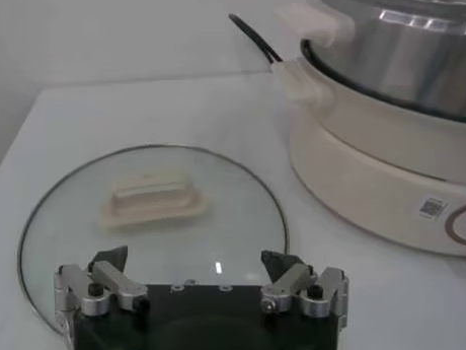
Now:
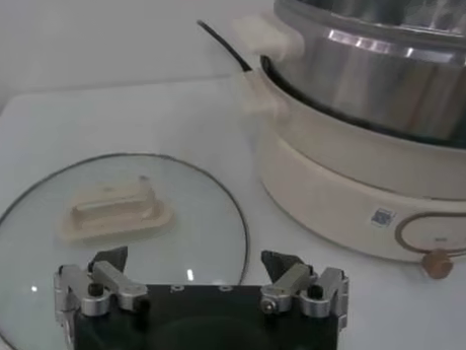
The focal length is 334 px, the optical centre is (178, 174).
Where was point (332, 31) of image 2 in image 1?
[384, 12]
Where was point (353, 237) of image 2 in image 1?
[397, 229]
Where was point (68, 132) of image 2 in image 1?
[100, 125]
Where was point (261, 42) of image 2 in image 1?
[310, 26]
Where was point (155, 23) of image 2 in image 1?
[187, 19]
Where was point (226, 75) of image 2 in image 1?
[255, 70]
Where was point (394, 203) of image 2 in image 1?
[446, 193]
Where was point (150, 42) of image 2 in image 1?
[181, 37]
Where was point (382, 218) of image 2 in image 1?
[432, 209]
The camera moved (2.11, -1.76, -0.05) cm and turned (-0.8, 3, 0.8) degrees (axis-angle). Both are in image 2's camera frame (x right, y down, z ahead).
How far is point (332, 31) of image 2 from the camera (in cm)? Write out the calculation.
Same point in image 1: (384, 12)
Lens distortion: small
With the camera's turn undone = (384, 12) rotated by (0.8, -3, -0.8) degrees = (360, 8)
Shift in x = 360 - 332 = 28 px
Pixels from centre = 360 - 178 = 182 px
Depth = (focal length * move right - pixels from centre * move ahead) / shift = (334 * 2.11 - 182 * (-0.05)) / 28 = (704.74 - (-9.1)) / 28 = 713.84 / 28 = 25.5 cm
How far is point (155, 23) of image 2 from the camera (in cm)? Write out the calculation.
Same point in image 1: (187, 19)
Lens distortion: small
With the camera's turn undone = (187, 19) rotated by (0.8, -3, -0.8) degrees = (167, 13)
Shift in x = 167 - 155 = 12 px
Pixels from centre = 167 - 178 = -11 px
Depth = (focal length * move right - pixels from centre * move ahead) / shift = (334 * 2.11 - (-11) * (-0.05)) / 12 = (704.74 - 0.55) / 12 = 704.19 / 12 = 58.7 cm
